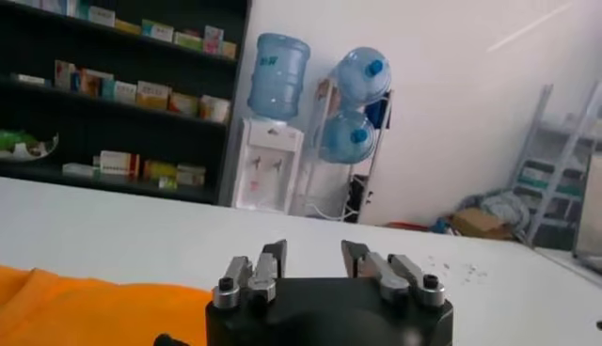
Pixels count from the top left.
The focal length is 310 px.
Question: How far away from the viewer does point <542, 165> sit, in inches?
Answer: 88.3 inches

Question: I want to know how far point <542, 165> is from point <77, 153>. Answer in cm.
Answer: 300.2 centimeters

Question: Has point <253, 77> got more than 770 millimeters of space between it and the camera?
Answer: yes

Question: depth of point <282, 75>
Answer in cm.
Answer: 148.1 centimeters

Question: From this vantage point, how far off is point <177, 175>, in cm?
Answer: 166.1 centimeters

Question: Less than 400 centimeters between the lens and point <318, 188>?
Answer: yes

